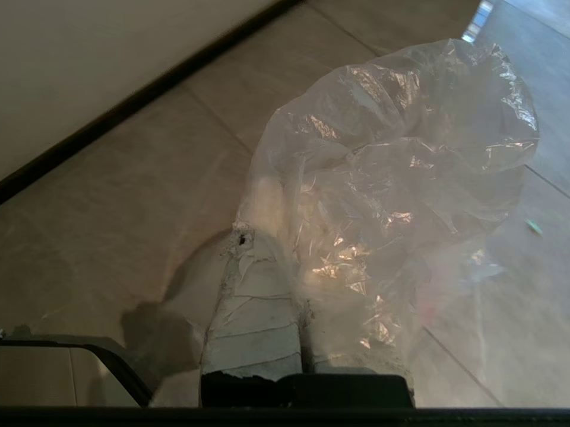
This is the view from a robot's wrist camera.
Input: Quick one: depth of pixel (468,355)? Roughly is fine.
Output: ~0.68 m.
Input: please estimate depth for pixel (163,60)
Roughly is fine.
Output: ~0.85 m.
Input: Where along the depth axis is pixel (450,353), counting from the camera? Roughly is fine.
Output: ~0.68 m.
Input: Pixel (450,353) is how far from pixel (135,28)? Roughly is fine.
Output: ~0.83 m.
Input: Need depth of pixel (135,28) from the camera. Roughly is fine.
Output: ~0.71 m.
